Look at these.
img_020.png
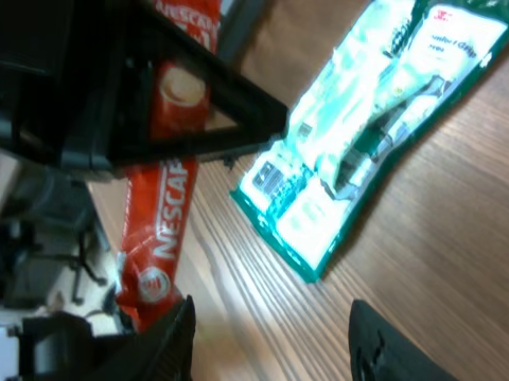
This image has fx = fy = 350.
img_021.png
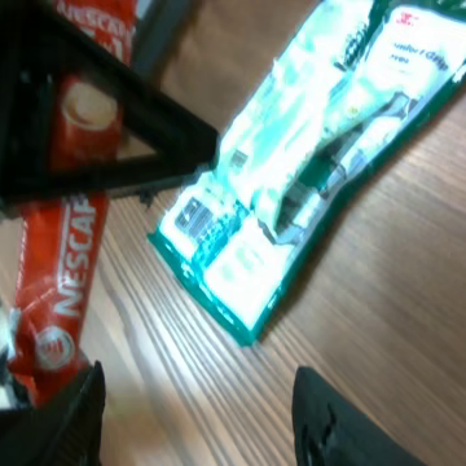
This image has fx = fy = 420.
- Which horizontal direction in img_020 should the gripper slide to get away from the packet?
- left
